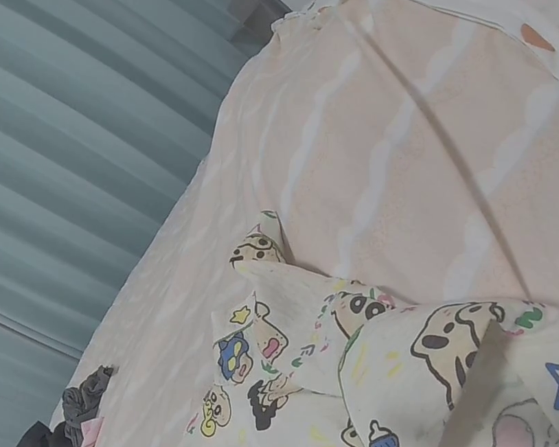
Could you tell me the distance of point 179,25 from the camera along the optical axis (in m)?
1.344

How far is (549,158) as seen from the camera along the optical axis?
14.7 cm

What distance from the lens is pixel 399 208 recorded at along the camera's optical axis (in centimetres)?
19.5

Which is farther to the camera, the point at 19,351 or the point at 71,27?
the point at 19,351

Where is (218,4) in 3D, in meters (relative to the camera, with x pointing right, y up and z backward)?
(-0.250, 0.893, -1.368)

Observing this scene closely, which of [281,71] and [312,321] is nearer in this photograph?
[312,321]

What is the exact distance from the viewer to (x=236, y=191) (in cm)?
51.3

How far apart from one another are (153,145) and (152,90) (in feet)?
0.726

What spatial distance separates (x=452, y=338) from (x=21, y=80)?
162.9cm

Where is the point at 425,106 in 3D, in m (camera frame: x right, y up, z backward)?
(0.087, 0.074, -0.208)

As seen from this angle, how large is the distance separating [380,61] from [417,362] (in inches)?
7.80

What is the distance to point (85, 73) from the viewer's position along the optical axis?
4.181 ft

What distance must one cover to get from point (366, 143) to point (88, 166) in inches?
56.15

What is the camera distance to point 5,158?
1249mm

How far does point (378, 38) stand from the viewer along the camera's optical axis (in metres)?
0.246

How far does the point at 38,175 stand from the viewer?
131.3 cm

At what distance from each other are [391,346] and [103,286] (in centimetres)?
163.3

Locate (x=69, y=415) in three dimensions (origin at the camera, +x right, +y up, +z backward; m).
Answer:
(-0.488, -0.409, -0.662)

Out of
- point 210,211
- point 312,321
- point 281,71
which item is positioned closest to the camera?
point 312,321

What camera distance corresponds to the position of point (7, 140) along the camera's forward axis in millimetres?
1236

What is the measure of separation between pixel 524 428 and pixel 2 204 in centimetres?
173.0

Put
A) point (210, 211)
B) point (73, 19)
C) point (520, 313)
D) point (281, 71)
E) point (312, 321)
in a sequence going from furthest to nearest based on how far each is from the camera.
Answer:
point (73, 19) > point (210, 211) > point (281, 71) > point (312, 321) > point (520, 313)

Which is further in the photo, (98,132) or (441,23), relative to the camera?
(98,132)
